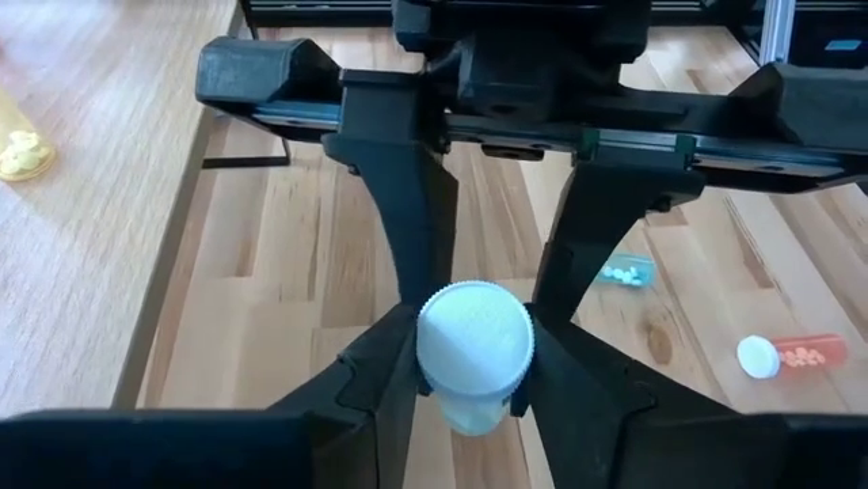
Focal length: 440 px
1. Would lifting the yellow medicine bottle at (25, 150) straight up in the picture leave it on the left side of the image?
yes
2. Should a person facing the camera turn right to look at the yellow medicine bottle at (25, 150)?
yes
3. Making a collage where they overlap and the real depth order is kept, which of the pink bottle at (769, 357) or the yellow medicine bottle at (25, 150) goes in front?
the yellow medicine bottle
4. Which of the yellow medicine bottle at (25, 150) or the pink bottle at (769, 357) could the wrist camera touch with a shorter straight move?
the yellow medicine bottle
